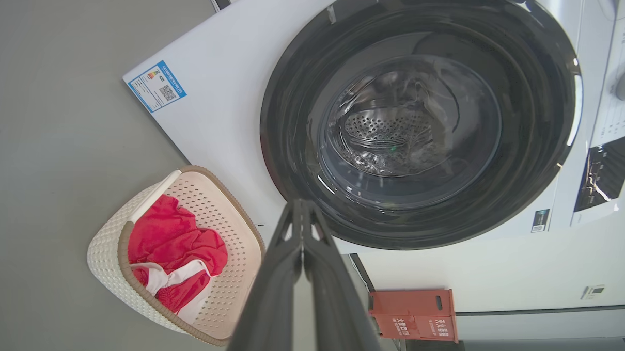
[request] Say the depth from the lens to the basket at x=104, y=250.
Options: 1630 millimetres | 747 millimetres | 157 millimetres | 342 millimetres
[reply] 342 millimetres
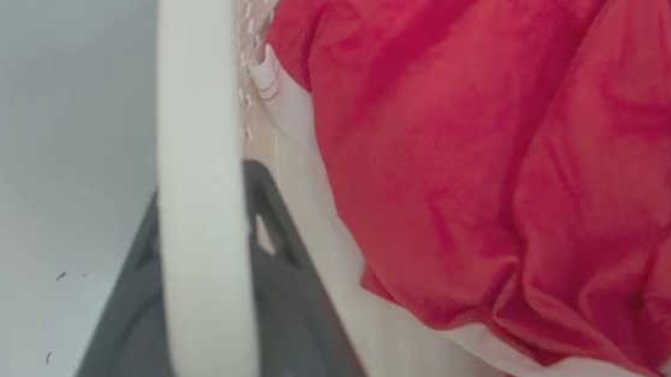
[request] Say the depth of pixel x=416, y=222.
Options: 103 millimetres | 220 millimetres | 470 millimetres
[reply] 220 millimetres
